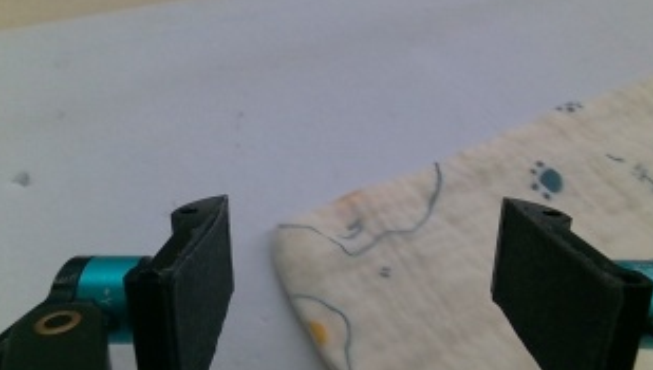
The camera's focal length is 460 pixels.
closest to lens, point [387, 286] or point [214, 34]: Point [387, 286]
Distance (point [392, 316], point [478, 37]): 178 mm
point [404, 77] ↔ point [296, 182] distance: 87 mm
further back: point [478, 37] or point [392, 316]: Point [478, 37]
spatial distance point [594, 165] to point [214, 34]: 188 mm
